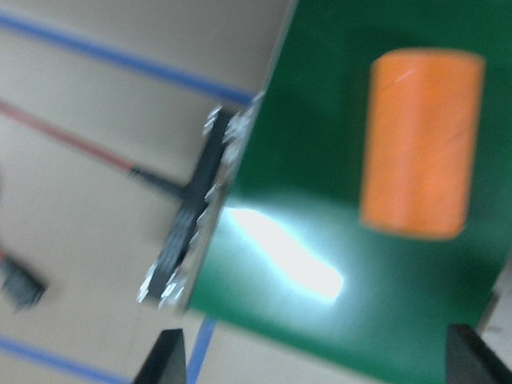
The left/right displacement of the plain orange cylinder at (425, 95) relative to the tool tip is 5.4 cm right.
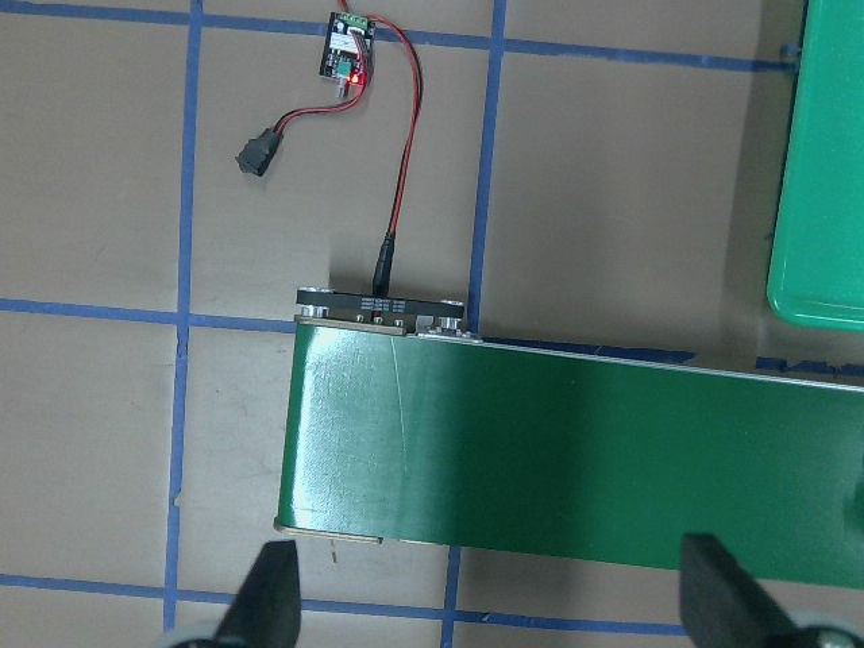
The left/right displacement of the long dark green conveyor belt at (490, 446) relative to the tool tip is 2.5 cm right.
